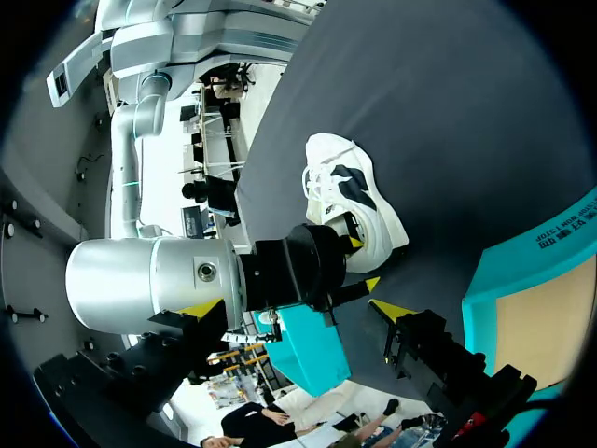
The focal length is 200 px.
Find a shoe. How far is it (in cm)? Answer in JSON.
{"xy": [339, 182], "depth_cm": 30.4}
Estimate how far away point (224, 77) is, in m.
2.44
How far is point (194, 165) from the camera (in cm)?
339.5
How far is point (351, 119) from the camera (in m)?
0.34
